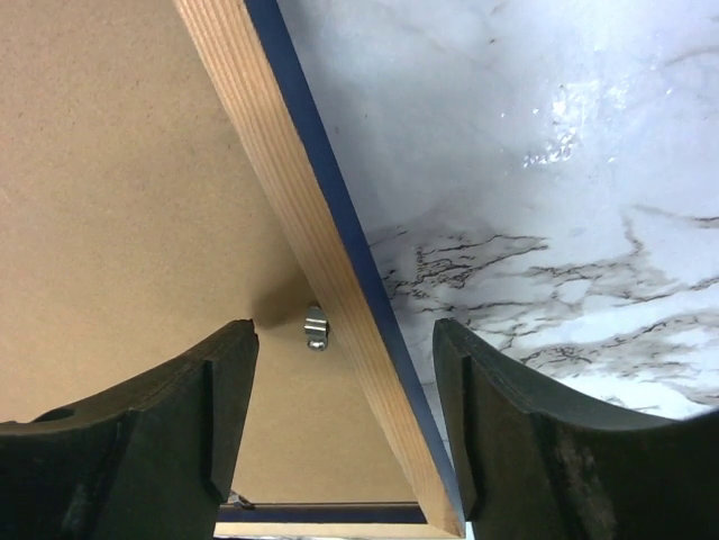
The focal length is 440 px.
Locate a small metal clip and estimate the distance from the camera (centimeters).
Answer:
(317, 327), 15.4 centimeters

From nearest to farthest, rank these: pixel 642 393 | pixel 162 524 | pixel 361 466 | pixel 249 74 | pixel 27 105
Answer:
pixel 162 524, pixel 249 74, pixel 27 105, pixel 642 393, pixel 361 466

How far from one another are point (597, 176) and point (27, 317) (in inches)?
8.60

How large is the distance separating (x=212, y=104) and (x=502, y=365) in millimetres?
100

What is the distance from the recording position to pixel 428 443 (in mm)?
164

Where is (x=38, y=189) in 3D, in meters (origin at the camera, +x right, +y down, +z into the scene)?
(-0.107, -0.027, 0.144)

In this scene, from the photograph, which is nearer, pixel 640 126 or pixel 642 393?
pixel 640 126

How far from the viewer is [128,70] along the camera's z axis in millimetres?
117

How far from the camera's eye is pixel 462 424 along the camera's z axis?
0.371 ft

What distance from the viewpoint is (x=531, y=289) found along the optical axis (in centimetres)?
14.4

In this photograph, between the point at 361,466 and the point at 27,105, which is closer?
the point at 27,105

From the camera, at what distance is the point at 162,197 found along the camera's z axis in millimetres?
138

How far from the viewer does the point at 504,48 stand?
0.343ft

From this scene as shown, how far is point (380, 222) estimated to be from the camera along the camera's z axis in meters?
0.14

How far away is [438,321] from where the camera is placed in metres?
0.14

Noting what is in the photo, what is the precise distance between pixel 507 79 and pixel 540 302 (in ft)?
0.24

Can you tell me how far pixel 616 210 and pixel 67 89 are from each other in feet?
0.52

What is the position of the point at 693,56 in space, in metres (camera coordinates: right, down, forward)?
(0.076, -0.049, 0.100)
